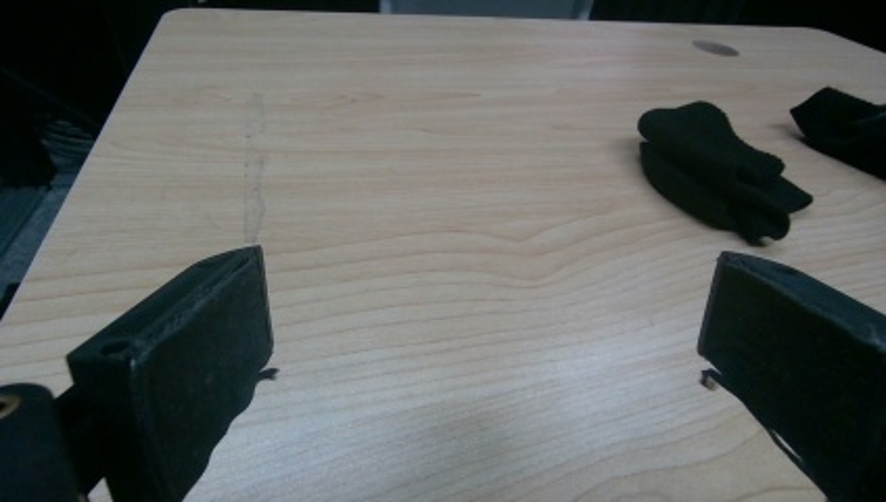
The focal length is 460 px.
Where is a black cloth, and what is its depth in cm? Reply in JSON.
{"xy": [709, 172], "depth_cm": 23.4}
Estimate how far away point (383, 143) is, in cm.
27.1
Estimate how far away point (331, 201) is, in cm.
22.4
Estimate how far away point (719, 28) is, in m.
0.57
